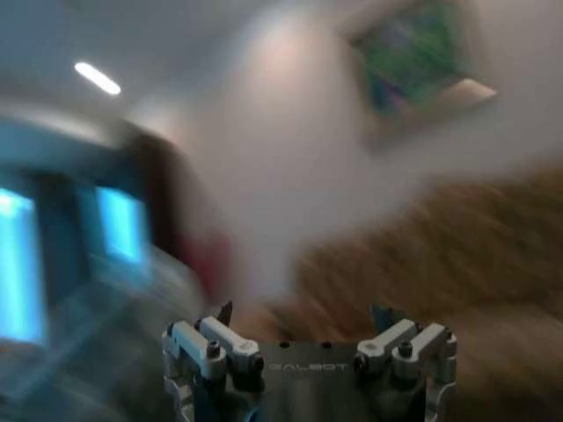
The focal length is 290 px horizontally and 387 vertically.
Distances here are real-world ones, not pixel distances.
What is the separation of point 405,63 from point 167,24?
161.1 cm

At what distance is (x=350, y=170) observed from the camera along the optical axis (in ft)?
5.78

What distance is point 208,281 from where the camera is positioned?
218.4cm

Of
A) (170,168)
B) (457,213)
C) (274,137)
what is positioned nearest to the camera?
(457,213)

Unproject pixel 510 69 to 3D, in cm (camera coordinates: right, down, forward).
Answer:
(111.7, -54.2, 139.2)

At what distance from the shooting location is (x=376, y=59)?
1669mm

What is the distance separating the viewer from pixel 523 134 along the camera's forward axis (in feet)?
4.50

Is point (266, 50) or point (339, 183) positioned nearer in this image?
point (339, 183)

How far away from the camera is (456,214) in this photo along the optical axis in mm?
1278

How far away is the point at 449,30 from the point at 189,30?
171.2cm

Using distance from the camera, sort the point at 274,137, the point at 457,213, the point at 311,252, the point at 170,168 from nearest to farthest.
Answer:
the point at 457,213 < the point at 311,252 < the point at 274,137 < the point at 170,168

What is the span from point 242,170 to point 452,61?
140.4 centimetres

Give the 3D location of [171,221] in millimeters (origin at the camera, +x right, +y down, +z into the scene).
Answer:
(-927, 32, 2379)

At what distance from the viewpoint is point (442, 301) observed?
4.082ft

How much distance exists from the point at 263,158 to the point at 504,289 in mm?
1477

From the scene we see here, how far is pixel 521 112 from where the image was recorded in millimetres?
1375

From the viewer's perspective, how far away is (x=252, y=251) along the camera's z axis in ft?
6.89

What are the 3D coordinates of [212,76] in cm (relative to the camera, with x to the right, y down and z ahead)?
(-56.7, -83.4, 228.3)

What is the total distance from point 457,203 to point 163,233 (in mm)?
2018

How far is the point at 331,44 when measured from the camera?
5.965 ft

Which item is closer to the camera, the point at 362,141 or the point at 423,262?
the point at 423,262

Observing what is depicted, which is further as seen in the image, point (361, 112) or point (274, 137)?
point (274, 137)

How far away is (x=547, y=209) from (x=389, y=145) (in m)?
0.74
